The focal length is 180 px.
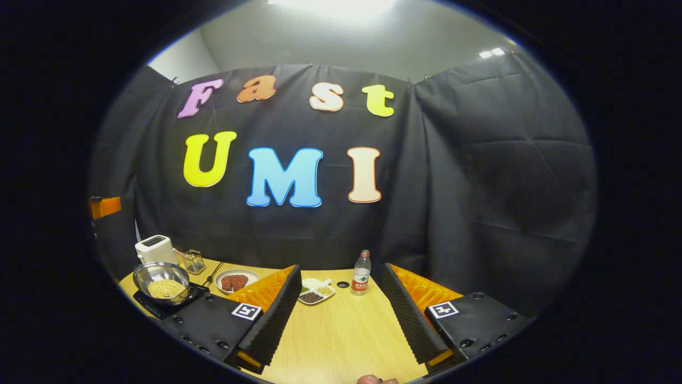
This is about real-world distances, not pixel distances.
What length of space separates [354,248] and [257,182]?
606mm

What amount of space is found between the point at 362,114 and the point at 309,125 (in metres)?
0.284

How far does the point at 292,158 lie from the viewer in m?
0.746

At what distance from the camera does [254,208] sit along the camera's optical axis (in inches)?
28.69

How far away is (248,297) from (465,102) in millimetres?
944

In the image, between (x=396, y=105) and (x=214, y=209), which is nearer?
(x=214, y=209)

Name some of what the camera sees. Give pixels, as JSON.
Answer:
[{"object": "cooktop", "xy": [158, 309]}, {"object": "white toaster", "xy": [155, 247]}, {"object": "wooden table", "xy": [341, 330]}, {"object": "pot", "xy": [162, 282]}, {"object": "small wire holder", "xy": [194, 261]}, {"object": "water bottle", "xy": [360, 273]}]

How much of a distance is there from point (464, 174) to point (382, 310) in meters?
0.685

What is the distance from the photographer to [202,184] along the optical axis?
2.126 ft

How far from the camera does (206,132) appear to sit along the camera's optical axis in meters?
0.633

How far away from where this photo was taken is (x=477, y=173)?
0.524 meters

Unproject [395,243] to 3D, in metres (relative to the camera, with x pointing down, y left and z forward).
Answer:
(0.280, -0.280, 0.831)

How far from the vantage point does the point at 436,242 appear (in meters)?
0.678

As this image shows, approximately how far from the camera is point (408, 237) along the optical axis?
0.816 meters

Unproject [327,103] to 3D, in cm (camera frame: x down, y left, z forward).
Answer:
(-53.7, 7.2, 74.9)

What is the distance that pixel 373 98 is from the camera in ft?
2.577

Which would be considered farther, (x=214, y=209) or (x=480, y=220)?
(x=214, y=209)

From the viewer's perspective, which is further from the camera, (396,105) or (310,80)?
(396,105)
